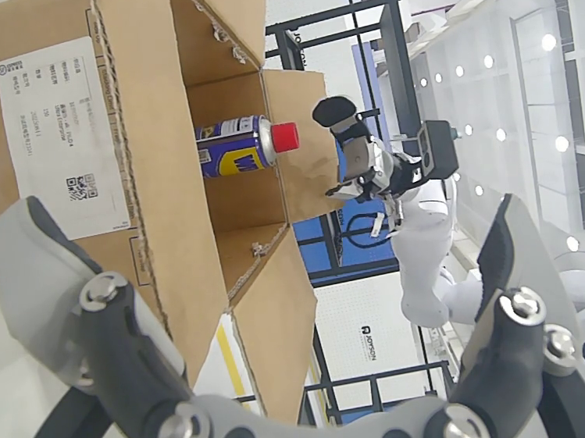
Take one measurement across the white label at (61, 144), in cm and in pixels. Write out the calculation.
True span: about 12.7 cm
Opposite edges: (40, 50), (82, 237)
Apparent span = sqrt((82 - 40)^2 + (237 - 50)^2) = 192 px
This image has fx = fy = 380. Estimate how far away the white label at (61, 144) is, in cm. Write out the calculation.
Distance from the camera = focal length * true span / apparent span = 380 * 12.7 / 192 = 25.1 cm
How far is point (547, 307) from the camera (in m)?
0.084
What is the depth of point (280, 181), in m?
0.550
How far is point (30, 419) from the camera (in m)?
0.236
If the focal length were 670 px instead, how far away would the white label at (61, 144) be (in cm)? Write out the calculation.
Distance from the camera = focal length * true span / apparent span = 670 * 12.7 / 192 = 44.3 cm
